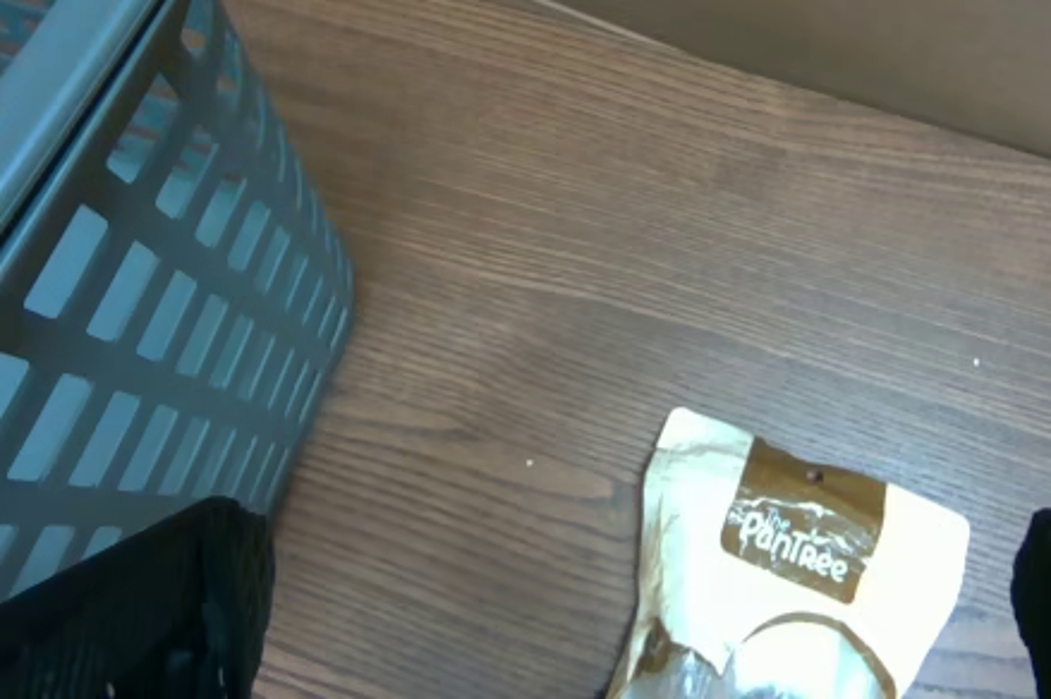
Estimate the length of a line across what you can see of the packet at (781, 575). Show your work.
Physical size ~ 14.8 cm
Edges: (642, 552), (953, 605)
Apparent size = sqrt((953 - 642)**2 + (605 - 552)**2) = 315 px
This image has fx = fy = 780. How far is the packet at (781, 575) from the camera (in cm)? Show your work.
Depth = focal length * physical size / apparent size = 780 * 14.8 / 315 = 36.6 cm
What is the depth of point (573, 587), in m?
0.372
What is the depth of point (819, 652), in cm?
34.3
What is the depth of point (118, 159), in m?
0.195
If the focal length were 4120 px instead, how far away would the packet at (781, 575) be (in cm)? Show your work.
Depth = focal length * physical size / apparent size = 4120 * 14.8 / 315 = 193.6 cm
